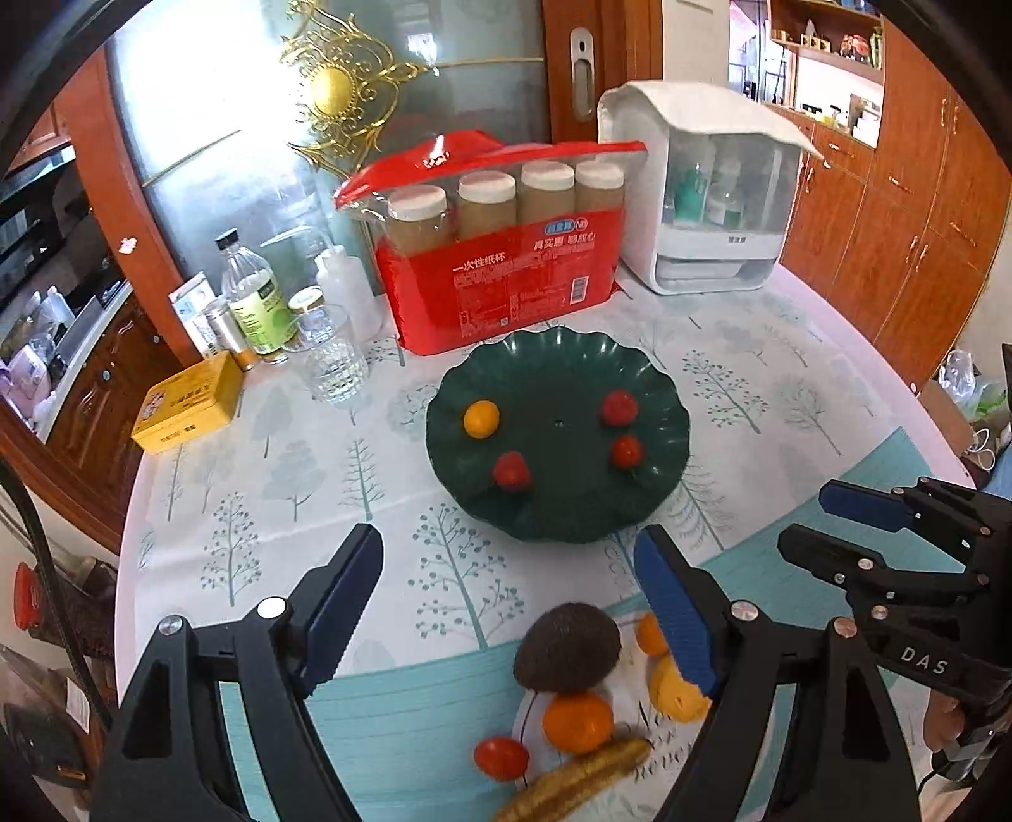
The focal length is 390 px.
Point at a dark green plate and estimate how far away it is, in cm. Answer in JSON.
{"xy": [549, 380], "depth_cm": 39.5}
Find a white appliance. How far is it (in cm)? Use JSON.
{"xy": [711, 198], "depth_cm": 38.2}
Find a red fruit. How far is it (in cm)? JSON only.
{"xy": [500, 757], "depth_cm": 18.1}
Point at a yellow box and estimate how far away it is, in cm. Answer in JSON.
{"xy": [191, 403], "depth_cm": 37.9}
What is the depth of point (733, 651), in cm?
6.0
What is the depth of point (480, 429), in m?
0.34
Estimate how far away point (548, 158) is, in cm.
31.7
